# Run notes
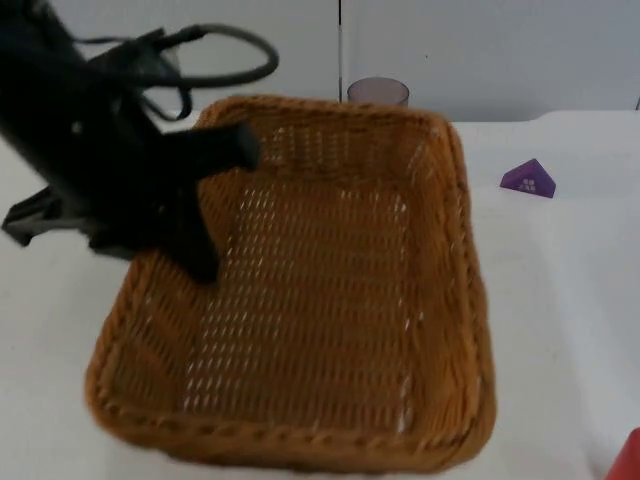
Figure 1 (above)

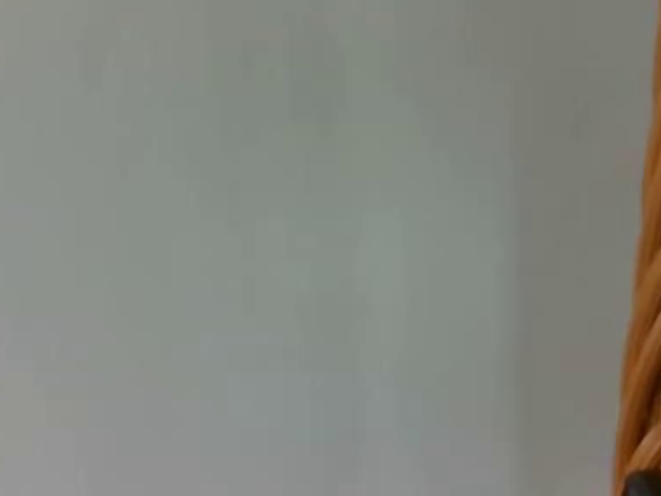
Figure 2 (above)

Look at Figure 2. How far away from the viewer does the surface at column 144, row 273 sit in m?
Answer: Depth: 0.237 m.
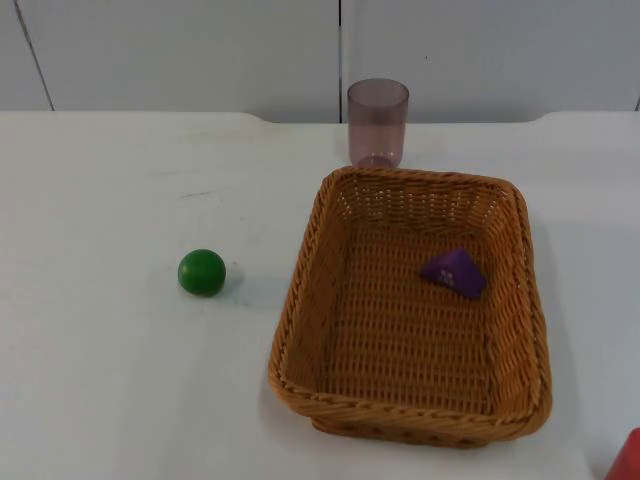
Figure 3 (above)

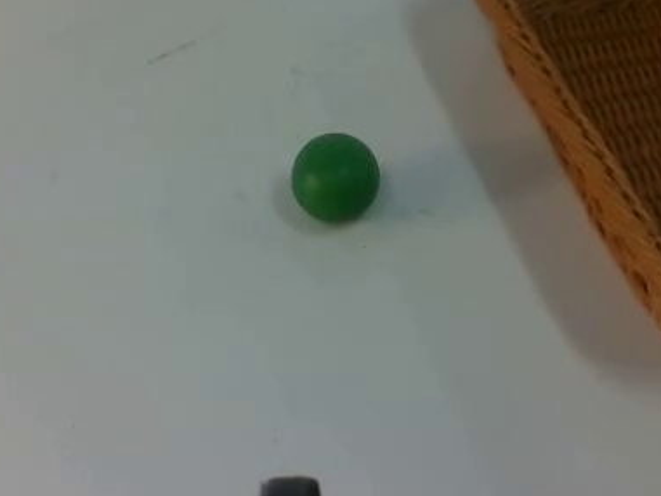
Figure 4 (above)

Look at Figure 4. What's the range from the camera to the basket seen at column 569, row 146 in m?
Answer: 0.501 m or so.
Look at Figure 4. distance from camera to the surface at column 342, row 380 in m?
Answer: Around 0.475 m.
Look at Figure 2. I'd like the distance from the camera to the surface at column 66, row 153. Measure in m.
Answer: Close to 0.226 m.
